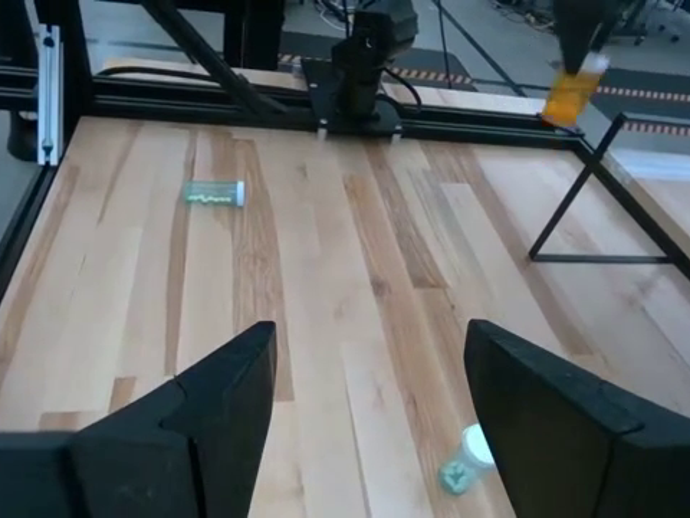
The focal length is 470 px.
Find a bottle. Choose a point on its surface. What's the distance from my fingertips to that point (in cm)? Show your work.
Where the fingertips would meet: pixel (375, 340), depth ≈ 10.9 cm
Bottle: pixel (574, 87), depth ≈ 48.4 cm
Ahead = object depth - fingertip depth = 48.4 - 10.9 = 37.5 cm
Right of the fingertips ≈ 24.5 cm
Down from the fingertips ≈ -20.0 cm
Distance = √(ahead² + right² + down²) = √(37.5² + 24.5² + (-20.0)²) = 49.1 cm
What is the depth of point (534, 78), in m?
3.297
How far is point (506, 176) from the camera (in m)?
0.654
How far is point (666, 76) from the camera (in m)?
3.775
